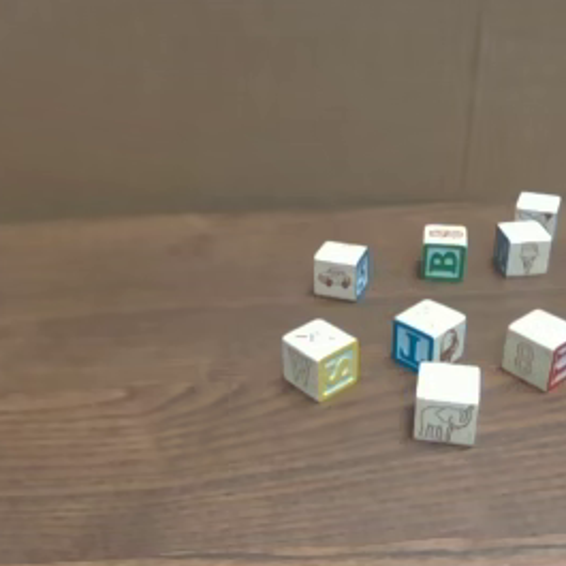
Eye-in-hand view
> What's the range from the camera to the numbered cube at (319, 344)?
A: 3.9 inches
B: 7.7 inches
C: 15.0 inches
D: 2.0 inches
C
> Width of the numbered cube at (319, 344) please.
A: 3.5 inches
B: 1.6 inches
B
